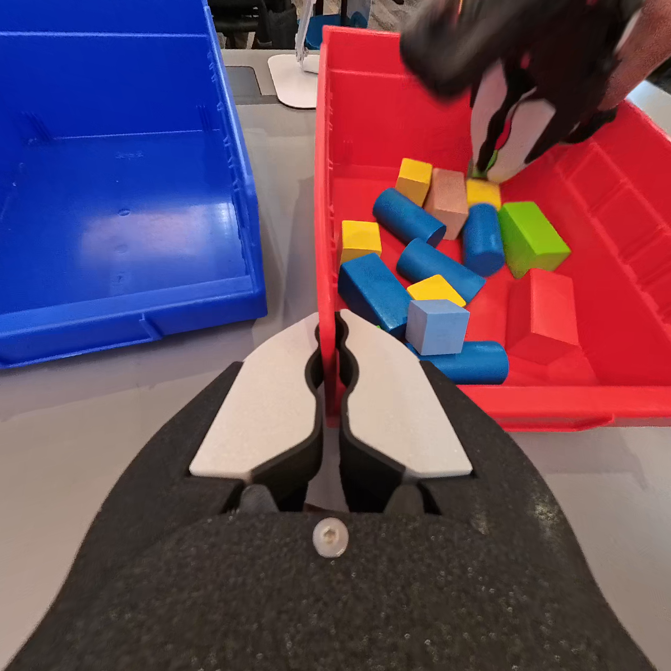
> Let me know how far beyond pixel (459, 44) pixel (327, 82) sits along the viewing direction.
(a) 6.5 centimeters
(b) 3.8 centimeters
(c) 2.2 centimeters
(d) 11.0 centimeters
(d)
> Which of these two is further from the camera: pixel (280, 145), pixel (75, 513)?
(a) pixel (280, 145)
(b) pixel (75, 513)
(a)
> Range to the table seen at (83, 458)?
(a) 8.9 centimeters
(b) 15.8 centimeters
(b)
